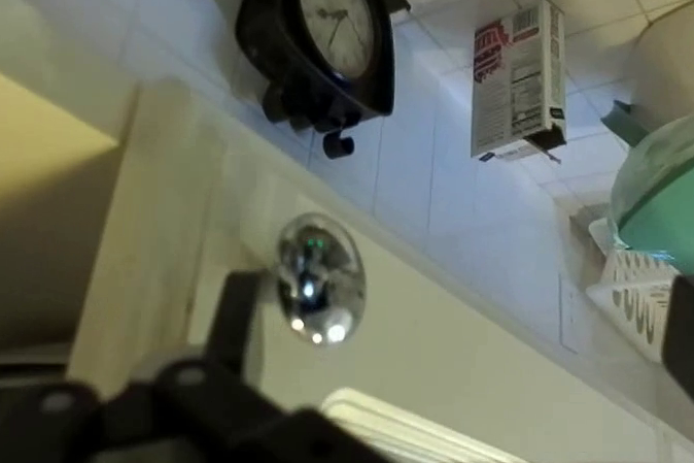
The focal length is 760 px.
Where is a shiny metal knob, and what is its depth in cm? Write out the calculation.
Pixel: (319, 265)
Edge pixels: (313, 213), (328, 344)
Apparent size = sqrt((328 - 313)**2 + (344 - 213)**2) = 132 px
Real size ~ 3.1 cm
Distance from the camera = focal length * real size / apparent size = 760 * 3.1 / 132 = 17.8 cm
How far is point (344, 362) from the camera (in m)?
0.199
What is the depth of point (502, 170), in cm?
107.4
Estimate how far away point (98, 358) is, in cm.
15.7
